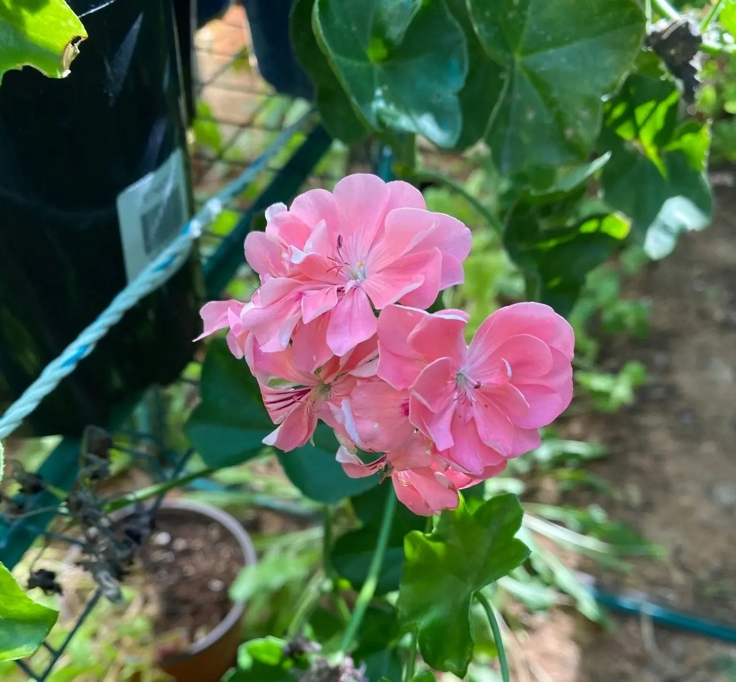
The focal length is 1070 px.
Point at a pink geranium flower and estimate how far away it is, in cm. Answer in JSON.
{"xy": [349, 260], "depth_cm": 25.0}
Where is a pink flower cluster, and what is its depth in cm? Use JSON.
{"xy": [390, 342], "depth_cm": 23.5}
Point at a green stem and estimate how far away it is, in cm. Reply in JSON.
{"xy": [372, 575], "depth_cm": 34.6}
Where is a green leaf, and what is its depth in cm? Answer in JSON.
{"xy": [656, 165], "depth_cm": 37.4}
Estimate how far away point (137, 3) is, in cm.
28.6
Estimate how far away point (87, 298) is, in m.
0.318
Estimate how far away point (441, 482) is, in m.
0.247
